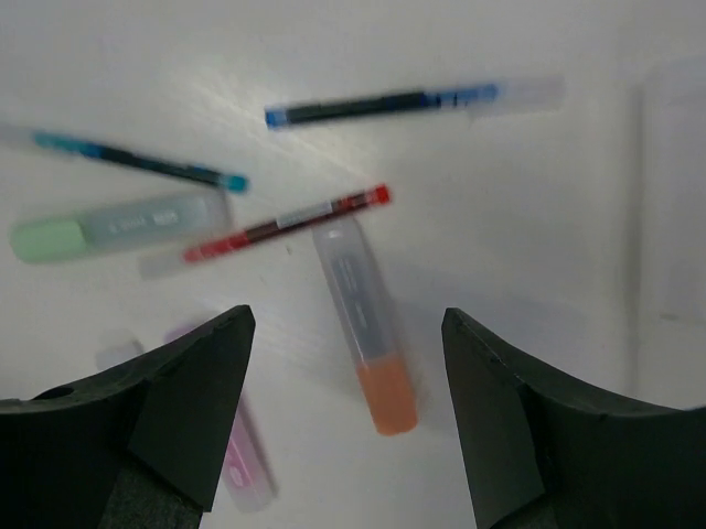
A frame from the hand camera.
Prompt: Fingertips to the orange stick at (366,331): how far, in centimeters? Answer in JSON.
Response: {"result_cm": 8.9}

